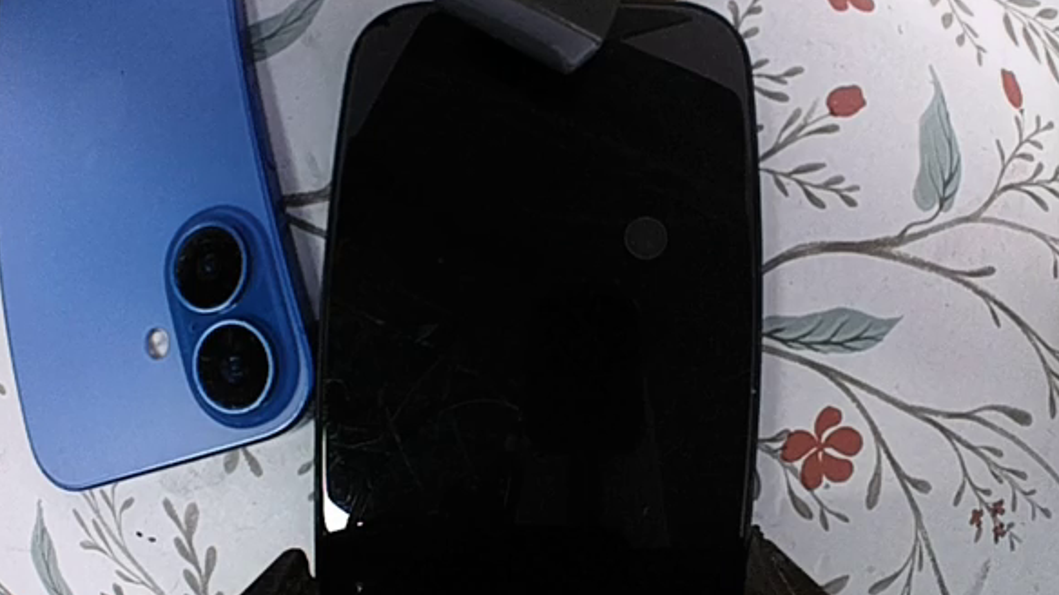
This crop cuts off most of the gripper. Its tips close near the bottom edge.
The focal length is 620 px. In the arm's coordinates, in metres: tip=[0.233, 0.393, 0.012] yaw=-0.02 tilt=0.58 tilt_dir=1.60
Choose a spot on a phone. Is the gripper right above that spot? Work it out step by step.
Phone: at (153, 302)
Where the gripper would land: (529, 582)
Error right in the image ≈ -0.067 m
Error up in the image ≈ 0.048 m
Image right, in the arm's axes = (cos(yaw), sin(yaw)) = (cos(-0.02), sin(-0.02)) = (1.000, -0.020)
Image up, in the arm's axes = (-sin(yaw), cos(yaw)) = (0.020, 1.000)
Move = error right × image right + error up × image up = -0.067 × (1.000, -0.020) + 0.048 × (0.020, 1.000) = (-0.066, 0.049) m
New position = tip + move = (0.233, 0.393) + (-0.066, 0.049) = (0.167, 0.442) m
Length of the move = √((-0.066)² + 0.049²) = 0.082 m
Lined up (within 0.02 m)? 0.082 ≥ 0.02, so no
